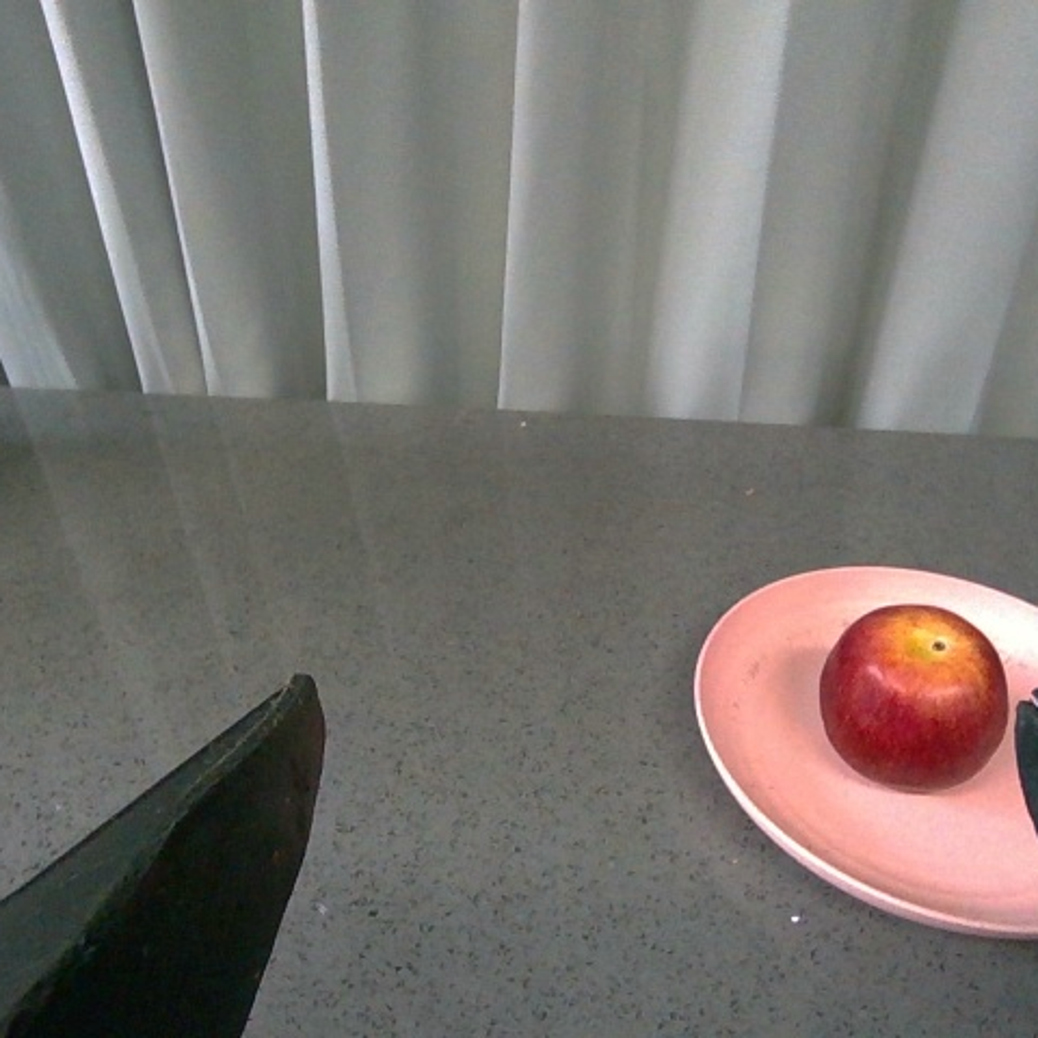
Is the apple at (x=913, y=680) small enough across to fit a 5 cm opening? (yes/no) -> No.
